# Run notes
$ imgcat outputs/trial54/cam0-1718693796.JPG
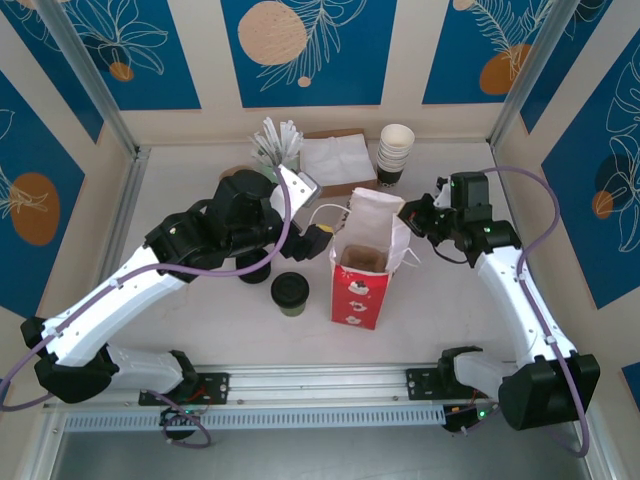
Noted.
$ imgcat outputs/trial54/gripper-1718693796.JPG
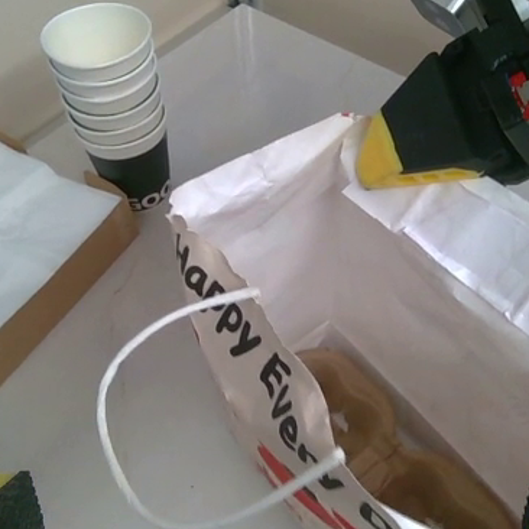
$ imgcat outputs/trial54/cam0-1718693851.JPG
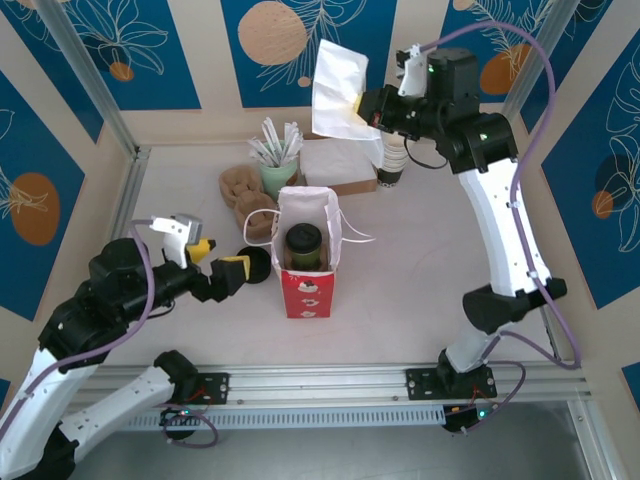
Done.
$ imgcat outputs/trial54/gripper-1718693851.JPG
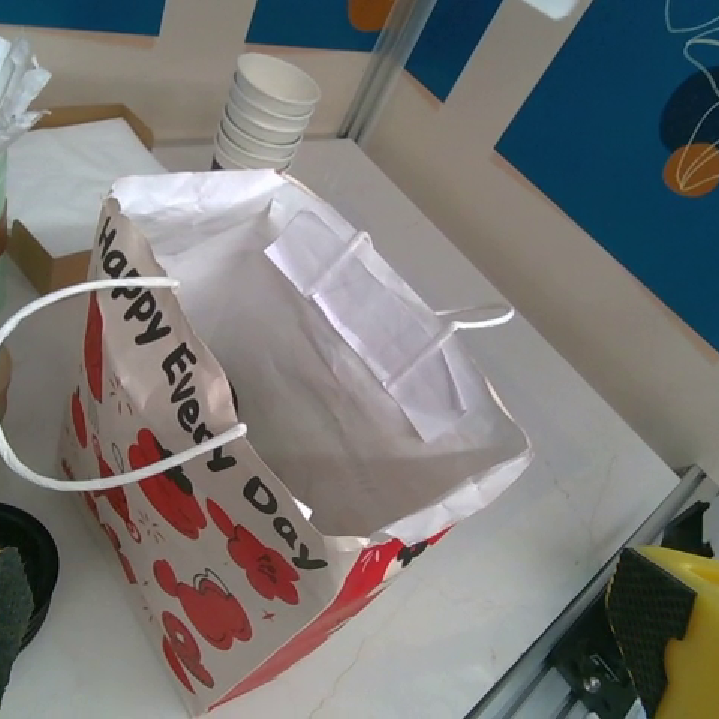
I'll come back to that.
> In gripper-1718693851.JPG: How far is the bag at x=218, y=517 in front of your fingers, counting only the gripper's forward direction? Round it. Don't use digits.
Thirteen centimetres.
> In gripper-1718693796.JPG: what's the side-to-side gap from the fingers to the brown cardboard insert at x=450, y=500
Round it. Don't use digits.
Twelve centimetres right.
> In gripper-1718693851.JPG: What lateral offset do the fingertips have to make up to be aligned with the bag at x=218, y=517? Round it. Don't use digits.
Four centimetres left.
